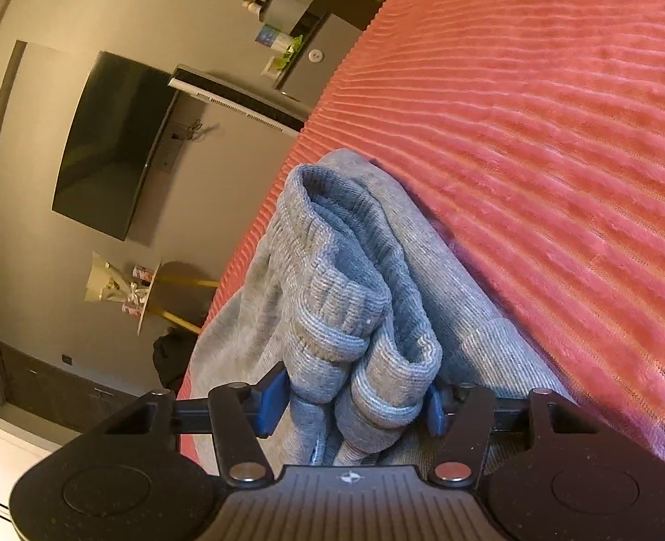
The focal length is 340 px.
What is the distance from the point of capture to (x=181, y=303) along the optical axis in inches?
86.22

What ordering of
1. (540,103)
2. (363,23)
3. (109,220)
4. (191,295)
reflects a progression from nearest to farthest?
1. (540,103)
2. (363,23)
3. (109,220)
4. (191,295)

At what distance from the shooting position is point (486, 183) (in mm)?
185

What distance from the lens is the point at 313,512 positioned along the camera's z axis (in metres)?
0.047

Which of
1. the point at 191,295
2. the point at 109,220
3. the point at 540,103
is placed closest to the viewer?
the point at 540,103

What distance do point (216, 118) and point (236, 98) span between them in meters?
0.292

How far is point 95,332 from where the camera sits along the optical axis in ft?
7.096

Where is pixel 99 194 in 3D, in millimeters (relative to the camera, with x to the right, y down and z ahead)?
(-1409, -468, 1681)

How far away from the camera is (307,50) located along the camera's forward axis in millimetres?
1275

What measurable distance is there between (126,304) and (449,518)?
2.131m

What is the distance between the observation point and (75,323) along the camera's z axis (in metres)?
2.089

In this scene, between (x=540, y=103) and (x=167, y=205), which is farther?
(x=167, y=205)

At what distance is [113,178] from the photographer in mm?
1668

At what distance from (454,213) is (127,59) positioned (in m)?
2.004

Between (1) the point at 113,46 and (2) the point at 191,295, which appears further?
(2) the point at 191,295

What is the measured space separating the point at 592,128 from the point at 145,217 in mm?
2226

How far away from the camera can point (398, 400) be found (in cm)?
10.2

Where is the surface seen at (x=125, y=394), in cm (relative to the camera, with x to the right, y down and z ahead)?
(-183.3, 106.6, 246.5)

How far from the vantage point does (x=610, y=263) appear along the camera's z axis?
104mm

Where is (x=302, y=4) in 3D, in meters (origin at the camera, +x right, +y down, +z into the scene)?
(-0.148, -1.166, 1.165)

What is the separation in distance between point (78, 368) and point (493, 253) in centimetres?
327.2

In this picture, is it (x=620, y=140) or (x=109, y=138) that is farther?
(x=109, y=138)

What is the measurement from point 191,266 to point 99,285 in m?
0.645
